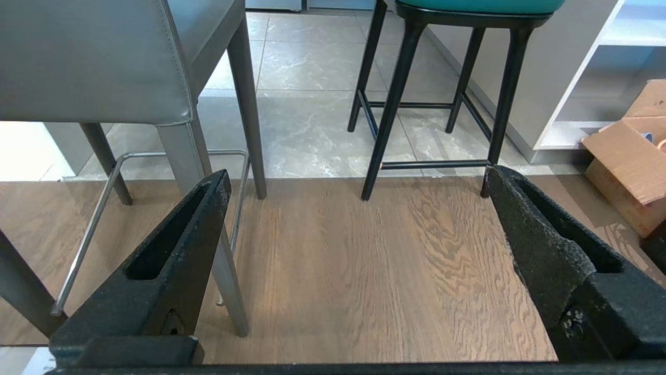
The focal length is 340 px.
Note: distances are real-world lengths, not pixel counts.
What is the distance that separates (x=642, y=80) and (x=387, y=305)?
135.2cm

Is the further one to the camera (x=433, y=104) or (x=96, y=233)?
(x=433, y=104)

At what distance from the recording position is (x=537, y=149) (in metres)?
1.090

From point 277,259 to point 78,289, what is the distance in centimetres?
45.8

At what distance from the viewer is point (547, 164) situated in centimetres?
120.4

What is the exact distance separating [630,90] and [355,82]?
1.113 m

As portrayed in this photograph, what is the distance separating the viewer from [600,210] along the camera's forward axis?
1051 millimetres

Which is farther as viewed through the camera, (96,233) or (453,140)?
(453,140)

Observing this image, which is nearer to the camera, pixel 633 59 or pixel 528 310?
pixel 528 310

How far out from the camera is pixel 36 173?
1020mm

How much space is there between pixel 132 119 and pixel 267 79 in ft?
4.134

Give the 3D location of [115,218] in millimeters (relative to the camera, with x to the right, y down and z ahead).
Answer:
(-602, 83, 916)

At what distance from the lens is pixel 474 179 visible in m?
1.124

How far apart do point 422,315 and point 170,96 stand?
2.258ft

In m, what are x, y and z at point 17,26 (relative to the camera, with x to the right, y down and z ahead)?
(-0.270, -0.138, 0.286)

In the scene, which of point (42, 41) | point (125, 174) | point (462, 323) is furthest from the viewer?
point (125, 174)

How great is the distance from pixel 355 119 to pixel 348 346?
2.602ft

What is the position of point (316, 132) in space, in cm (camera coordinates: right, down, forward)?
(-6.6, -21.3, 126.7)

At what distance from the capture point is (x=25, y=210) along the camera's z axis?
91.7 centimetres

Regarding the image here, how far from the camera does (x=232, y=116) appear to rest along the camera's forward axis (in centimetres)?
130.8

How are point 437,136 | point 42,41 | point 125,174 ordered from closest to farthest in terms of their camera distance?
point 42,41 < point 125,174 < point 437,136

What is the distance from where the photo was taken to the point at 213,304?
0.764m

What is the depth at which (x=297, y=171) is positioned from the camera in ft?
3.602
